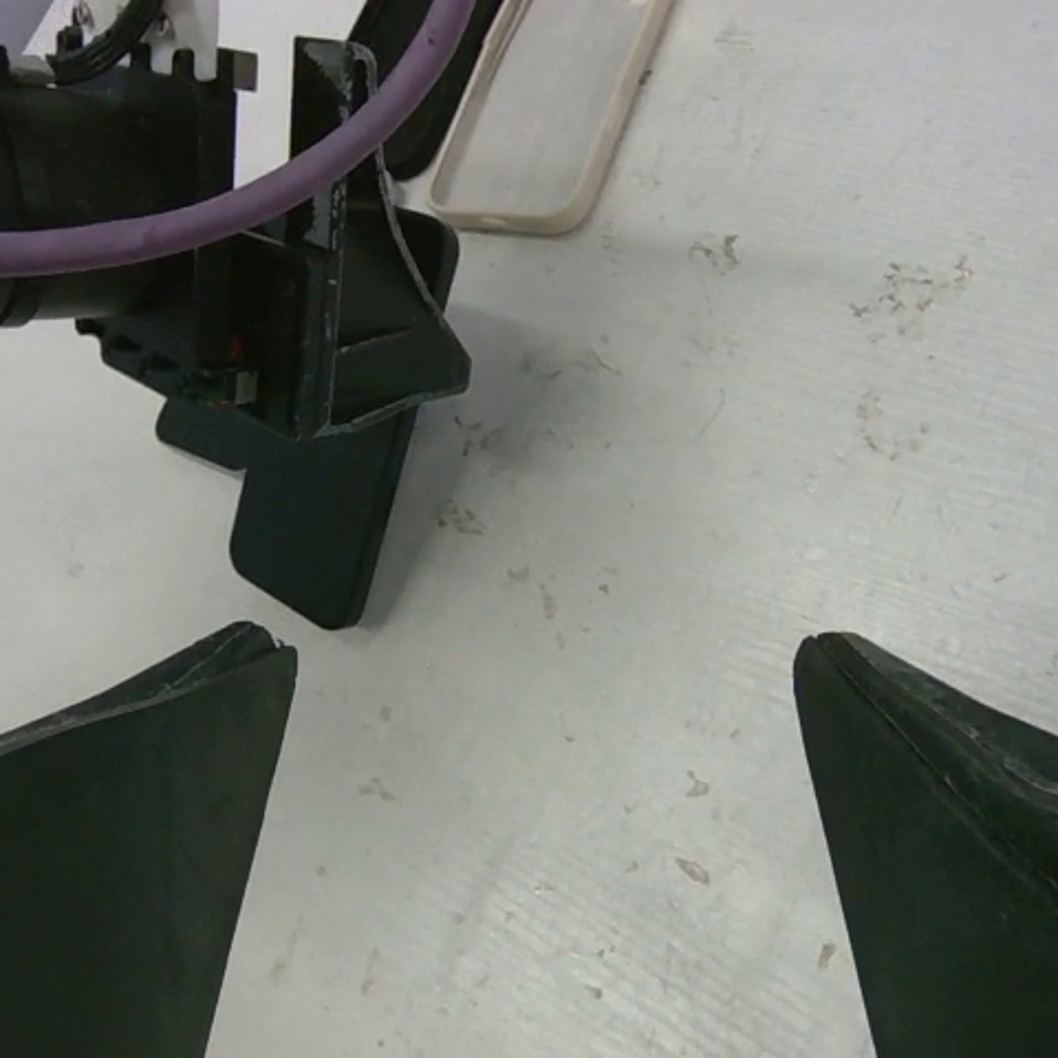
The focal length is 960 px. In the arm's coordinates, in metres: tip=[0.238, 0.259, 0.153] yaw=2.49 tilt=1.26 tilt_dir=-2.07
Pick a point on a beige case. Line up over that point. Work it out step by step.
Beige case: pixel (541, 120)
Where the gripper would land: (763, 753)
Error right in the image ≈ -0.074 m
Error up in the image ≈ 0.262 m
Image right, in the arm's axes = (cos(yaw), sin(yaw)) = (cos(2.49), sin(2.49)) = (-0.795, 0.606)
Image up, in the arm's axes = (-sin(yaw), cos(yaw)) = (-0.606, -0.795)
Move = error right × image right + error up × image up = -0.074 × (-0.795, 0.606) + 0.262 × (-0.606, -0.795) = (-0.100, -0.253) m
New position = tip + move = (0.238, 0.259) + (-0.100, -0.253) = (0.138, 0.006) m
Length of the move = √((-0.100)² + (-0.253)²) = 0.272 m
Lined up to begin with (within 0.02 m)? 0.272 ≥ 0.02, so no
